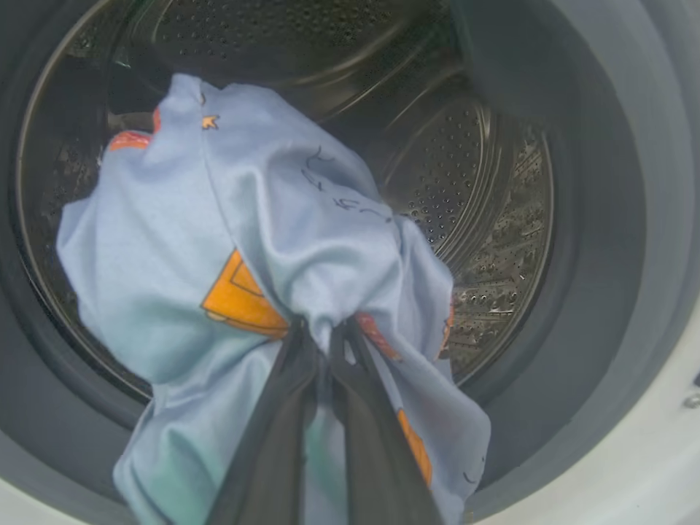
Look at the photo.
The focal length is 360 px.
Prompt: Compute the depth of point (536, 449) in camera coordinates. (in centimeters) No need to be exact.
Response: ~18 cm

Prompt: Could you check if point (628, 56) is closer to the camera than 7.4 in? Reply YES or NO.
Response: YES

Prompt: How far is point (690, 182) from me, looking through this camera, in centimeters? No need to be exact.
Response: ~11 cm

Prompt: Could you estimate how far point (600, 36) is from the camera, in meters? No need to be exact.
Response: ~0.09 m

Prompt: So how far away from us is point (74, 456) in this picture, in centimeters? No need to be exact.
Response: ~19 cm

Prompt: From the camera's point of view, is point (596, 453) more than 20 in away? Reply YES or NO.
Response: NO

